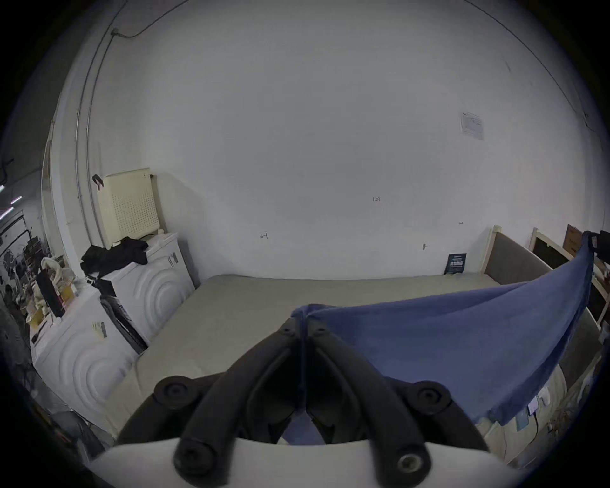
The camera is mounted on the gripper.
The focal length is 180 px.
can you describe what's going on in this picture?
a gripper is holding one end of a blue cloth that's stretched out over a bed, with a plain wall behind it and white machines off to the left.
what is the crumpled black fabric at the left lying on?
it's lying on top of one of the white machines.
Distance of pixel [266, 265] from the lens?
About 1132 mm
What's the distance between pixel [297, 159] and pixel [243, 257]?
About 696 mm
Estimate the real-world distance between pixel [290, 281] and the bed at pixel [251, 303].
About 283 mm
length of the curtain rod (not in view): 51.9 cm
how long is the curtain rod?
51.9 cm
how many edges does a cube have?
12 edges
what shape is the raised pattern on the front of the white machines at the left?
round, circular
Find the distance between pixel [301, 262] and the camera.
About 1095 mm
